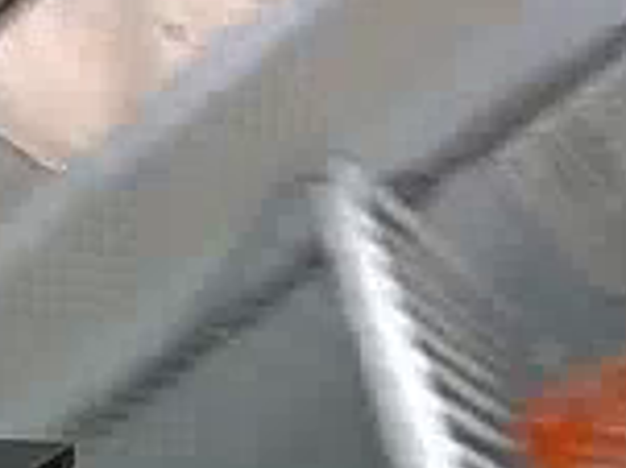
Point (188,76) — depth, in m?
0.351 metres
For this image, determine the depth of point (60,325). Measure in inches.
15.4 inches
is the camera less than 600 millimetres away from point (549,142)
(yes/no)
Yes
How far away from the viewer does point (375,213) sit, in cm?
34.9 centimetres
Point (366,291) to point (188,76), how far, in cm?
12.3 centimetres
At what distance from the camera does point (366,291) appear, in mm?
283 millimetres
